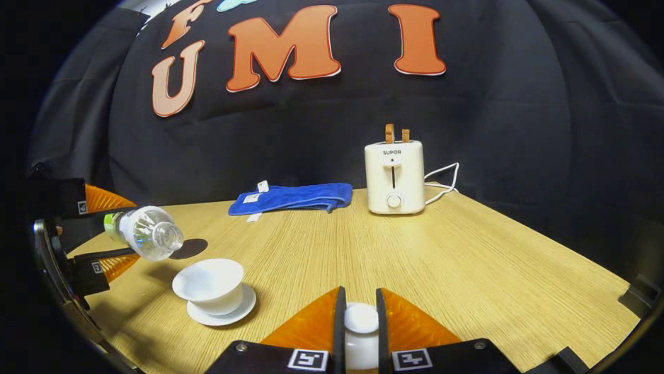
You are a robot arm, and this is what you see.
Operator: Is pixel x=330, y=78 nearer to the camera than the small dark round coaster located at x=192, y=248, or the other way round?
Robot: small dark round coaster located at x=192, y=248
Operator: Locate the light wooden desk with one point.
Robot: x=469, y=270
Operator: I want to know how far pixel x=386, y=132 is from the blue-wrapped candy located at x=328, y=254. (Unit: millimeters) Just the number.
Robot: not in view
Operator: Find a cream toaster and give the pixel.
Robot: x=393, y=177
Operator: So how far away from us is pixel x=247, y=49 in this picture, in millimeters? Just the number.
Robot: 612
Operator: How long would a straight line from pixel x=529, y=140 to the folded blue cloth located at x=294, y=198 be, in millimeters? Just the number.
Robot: 767
